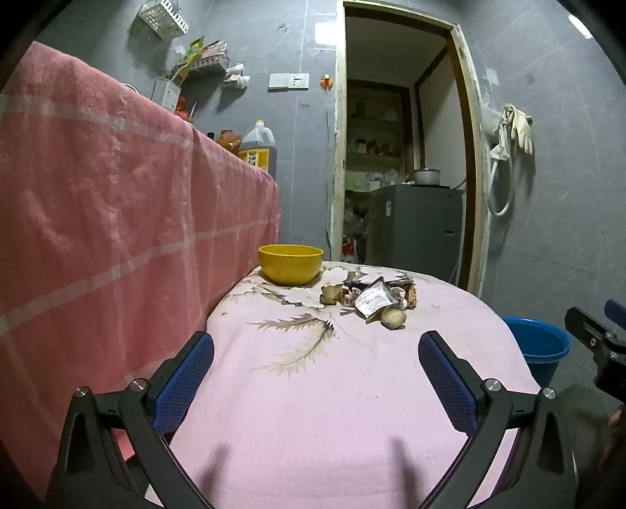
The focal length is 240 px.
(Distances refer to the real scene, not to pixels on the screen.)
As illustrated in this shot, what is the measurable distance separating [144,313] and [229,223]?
235mm

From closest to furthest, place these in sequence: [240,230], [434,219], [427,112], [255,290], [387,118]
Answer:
[255,290] < [240,230] < [434,219] < [427,112] < [387,118]

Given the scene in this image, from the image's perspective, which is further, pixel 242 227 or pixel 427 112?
pixel 427 112

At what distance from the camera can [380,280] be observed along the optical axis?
348 mm

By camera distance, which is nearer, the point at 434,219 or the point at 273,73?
the point at 273,73

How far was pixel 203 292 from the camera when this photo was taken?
315 mm

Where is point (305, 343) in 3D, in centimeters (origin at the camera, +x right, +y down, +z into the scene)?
(-1.0, 8.8, 25.8)

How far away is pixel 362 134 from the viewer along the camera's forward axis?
2.057 m

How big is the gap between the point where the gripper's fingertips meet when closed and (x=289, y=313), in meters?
0.195

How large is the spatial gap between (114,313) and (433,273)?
1.511 metres

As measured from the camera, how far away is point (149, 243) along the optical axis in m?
0.171

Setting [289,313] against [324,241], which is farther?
[324,241]

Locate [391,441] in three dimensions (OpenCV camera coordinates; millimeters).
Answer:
(53, 122, 125)

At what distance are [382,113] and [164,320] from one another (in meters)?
2.507

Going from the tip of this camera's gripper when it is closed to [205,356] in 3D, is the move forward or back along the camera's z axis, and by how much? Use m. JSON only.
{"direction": "back", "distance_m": 0.030}

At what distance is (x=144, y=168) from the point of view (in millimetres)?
147

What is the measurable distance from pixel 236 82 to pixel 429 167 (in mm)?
1661

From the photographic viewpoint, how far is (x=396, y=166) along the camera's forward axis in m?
2.130

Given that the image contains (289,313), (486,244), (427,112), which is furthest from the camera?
(427,112)

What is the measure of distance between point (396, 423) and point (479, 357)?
0.151m

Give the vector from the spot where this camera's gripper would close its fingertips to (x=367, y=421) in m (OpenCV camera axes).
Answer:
(0.039, 0.082, 0.017)

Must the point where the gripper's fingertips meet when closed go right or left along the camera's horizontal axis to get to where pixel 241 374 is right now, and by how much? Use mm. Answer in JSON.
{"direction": "left", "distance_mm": 65}

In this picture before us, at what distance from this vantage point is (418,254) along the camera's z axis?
1.330m

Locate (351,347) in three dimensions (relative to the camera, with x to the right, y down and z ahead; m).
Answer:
(0.041, 0.092, 0.250)

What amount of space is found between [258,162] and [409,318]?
0.670 meters

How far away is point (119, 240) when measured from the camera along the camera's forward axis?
131 mm

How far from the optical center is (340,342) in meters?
0.262
